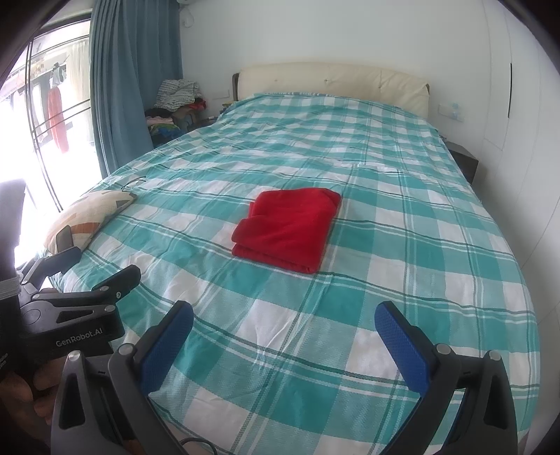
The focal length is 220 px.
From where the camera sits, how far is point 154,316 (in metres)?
0.319

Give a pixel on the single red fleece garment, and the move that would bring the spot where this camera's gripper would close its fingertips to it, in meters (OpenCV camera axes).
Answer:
(291, 228), offset (0.015, -0.062, 0.304)

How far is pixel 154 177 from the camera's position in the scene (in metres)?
0.791

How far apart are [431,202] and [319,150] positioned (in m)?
0.562

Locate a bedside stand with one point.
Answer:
[463,160]

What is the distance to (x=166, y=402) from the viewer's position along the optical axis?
210mm

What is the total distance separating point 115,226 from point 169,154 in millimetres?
617

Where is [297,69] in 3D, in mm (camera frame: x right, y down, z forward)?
(120, -1407, 1358)

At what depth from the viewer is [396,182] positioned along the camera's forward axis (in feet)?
2.070

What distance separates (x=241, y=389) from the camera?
23.7 cm

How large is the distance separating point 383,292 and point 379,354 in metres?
0.121

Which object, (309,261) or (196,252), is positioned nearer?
(309,261)

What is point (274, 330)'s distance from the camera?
1.016ft

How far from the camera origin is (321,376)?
25.0 cm

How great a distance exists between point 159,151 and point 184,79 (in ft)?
5.345

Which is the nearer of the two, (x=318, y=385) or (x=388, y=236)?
(x=318, y=385)

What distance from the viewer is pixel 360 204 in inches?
21.15

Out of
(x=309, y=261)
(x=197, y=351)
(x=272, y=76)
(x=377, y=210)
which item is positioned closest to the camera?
(x=197, y=351)

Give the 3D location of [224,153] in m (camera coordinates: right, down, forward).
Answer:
(-0.270, -0.400, 0.912)
